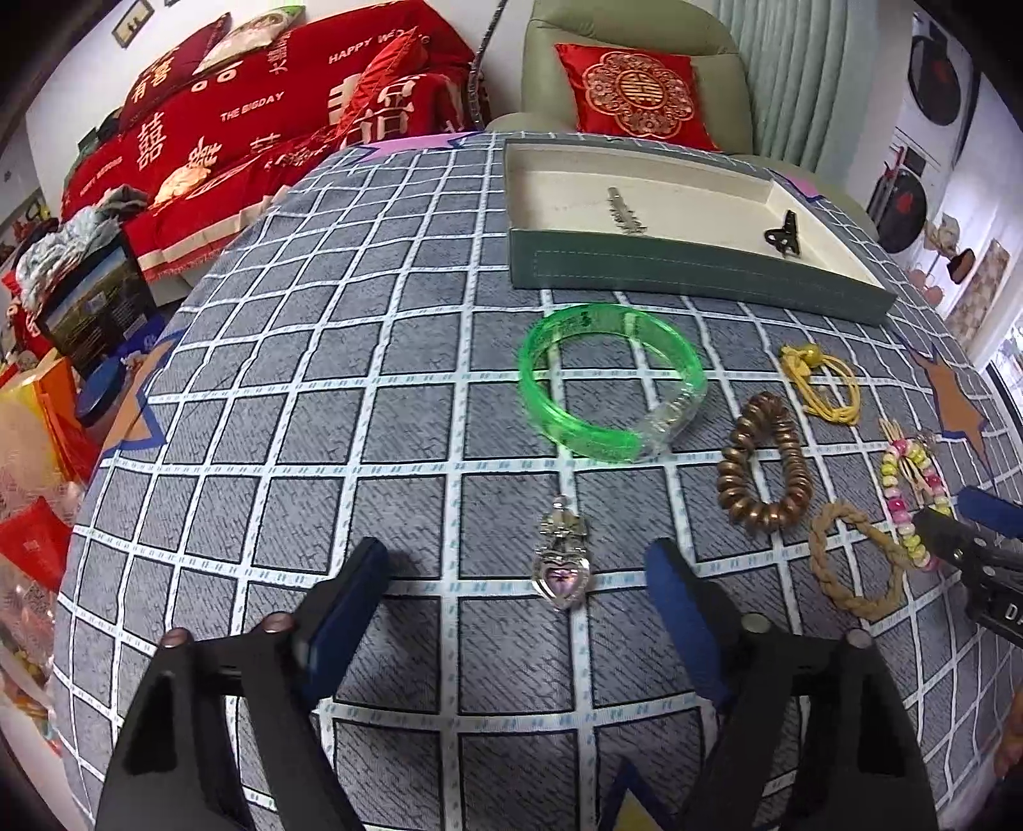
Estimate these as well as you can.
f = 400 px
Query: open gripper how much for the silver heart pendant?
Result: 1.7cm
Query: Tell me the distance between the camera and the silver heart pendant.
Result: 11.5cm
